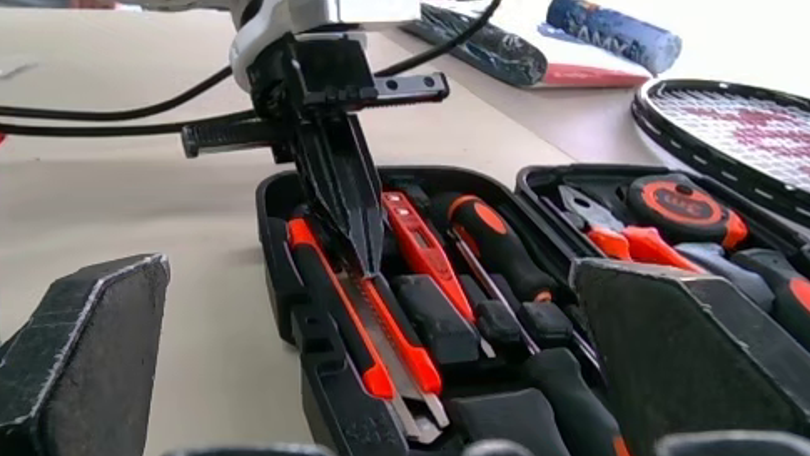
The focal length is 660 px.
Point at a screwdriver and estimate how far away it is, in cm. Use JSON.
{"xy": [590, 431], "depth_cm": 22.4}
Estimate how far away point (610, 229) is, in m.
0.34
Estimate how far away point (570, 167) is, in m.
0.40
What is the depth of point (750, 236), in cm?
35.4
